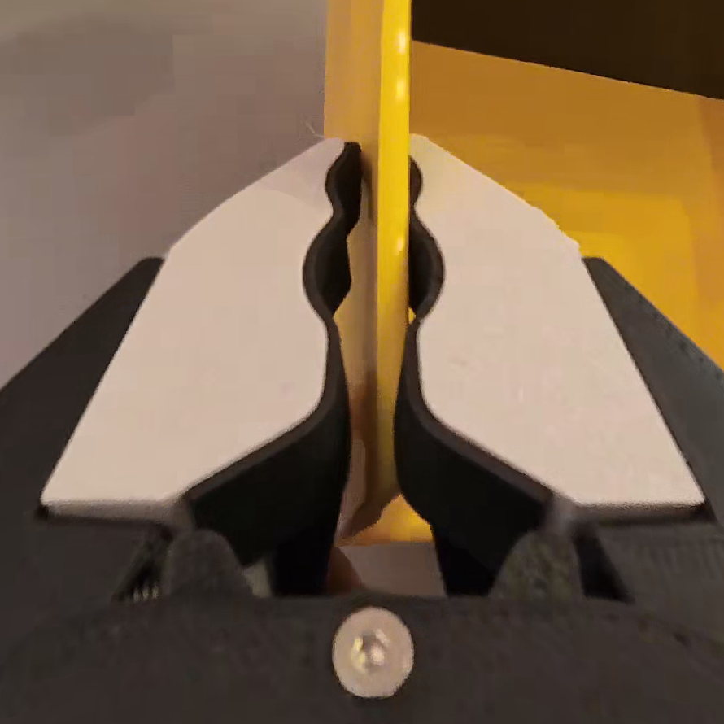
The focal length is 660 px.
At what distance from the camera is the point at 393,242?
0.106 m

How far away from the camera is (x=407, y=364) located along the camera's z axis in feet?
0.259

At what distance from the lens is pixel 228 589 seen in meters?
0.063

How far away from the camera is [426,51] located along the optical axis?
20.1 cm

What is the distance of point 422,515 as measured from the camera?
82mm
